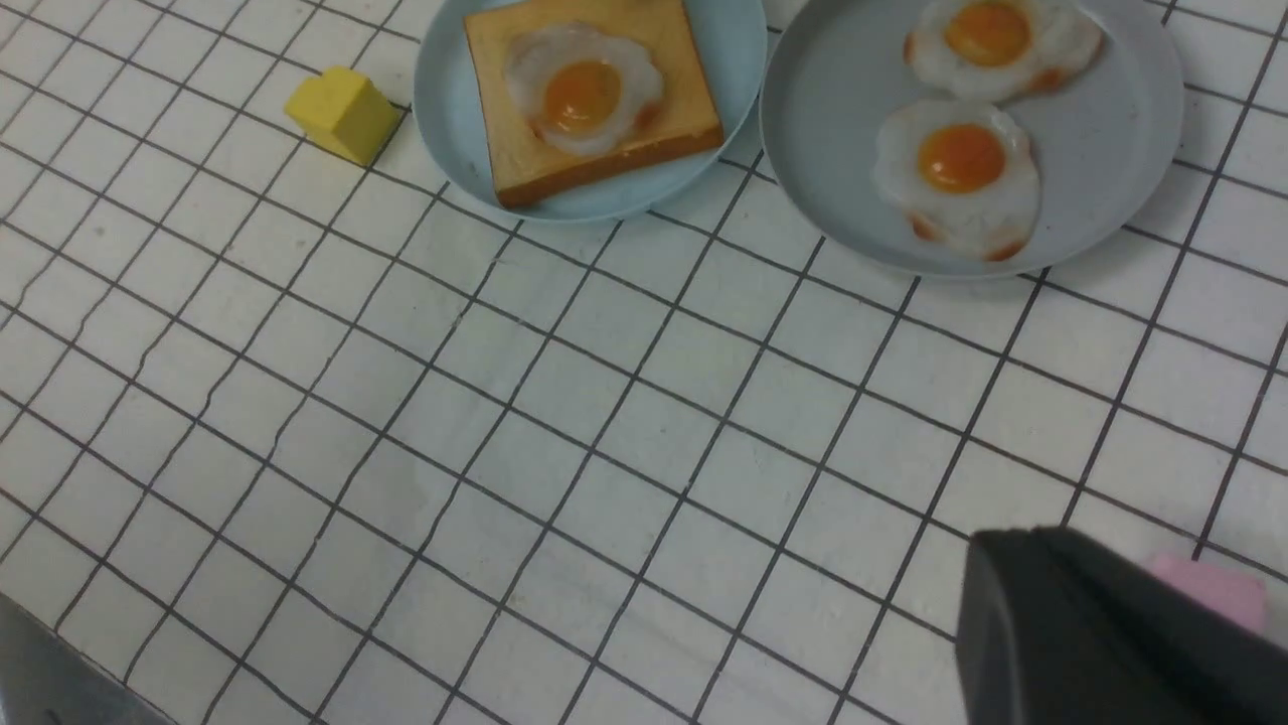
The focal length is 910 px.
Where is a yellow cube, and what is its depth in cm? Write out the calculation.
Location: (342, 112)
Opposite edges: (320, 146), (365, 77)
Size in the image = sqrt((365 - 320)^2 + (146 - 77)^2) = 82 px
Actual size: about 4.4 cm
Depth = focal length * actual size / size in the image = 910 * 4.4 / 82 = 48.8 cm
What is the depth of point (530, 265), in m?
0.457
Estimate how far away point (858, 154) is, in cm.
43.8
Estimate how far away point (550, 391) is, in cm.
43.2
